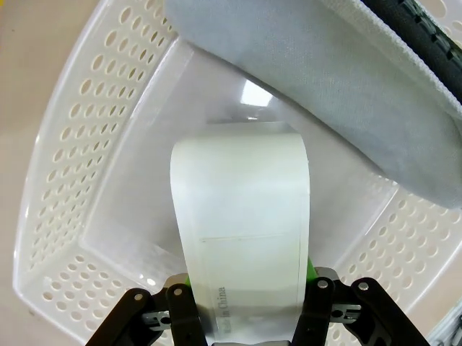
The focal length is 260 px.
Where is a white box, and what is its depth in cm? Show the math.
Position in the image: (238, 210)
Edge pixels: (180, 235), (308, 230)
Size in the image = sqrt((308 - 180)^2 + (235 - 230)^2) = 128 px
Physical size: about 4.5 cm
Depth = focal length * physical size / size in the image = 260 * 4.5 / 128 = 9.1 cm
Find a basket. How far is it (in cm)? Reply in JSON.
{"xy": [76, 152], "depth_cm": 12.6}
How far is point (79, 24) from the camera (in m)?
0.15
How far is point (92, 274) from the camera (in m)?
0.17
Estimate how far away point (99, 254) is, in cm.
18.9
